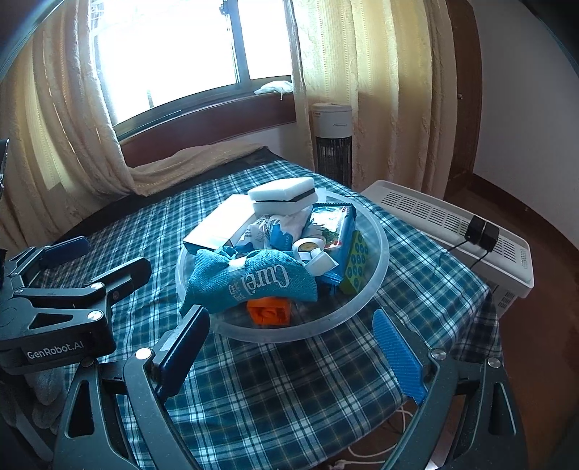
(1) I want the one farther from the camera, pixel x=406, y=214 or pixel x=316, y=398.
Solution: Pixel x=406, y=214.
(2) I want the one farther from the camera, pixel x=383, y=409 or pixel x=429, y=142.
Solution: Pixel x=429, y=142.
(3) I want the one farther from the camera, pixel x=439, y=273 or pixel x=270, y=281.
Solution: Pixel x=439, y=273.
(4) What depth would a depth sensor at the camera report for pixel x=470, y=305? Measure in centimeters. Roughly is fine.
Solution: 17 cm.
